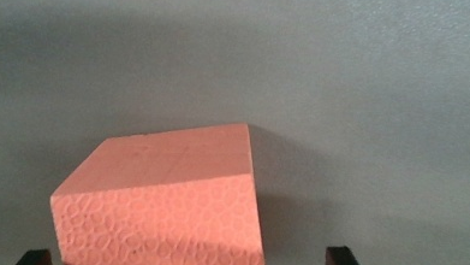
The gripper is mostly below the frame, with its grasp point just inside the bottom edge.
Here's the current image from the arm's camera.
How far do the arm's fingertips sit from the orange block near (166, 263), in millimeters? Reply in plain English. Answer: The gap from the gripper tips to the orange block near (166, 263) is around 36 mm.
